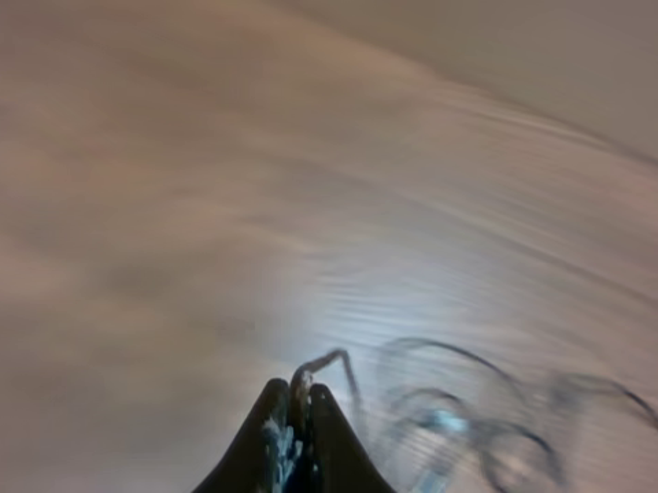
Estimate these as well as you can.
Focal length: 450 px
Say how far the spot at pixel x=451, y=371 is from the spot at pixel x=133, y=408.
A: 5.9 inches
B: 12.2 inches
B
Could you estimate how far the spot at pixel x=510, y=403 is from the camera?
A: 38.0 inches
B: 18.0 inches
B
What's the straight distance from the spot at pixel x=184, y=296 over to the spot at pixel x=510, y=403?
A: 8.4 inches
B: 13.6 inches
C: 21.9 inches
B
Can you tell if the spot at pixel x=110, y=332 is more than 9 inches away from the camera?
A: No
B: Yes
B
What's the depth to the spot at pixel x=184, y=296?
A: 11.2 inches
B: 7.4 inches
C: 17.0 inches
C
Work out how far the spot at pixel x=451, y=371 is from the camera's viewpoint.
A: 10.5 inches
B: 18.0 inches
B
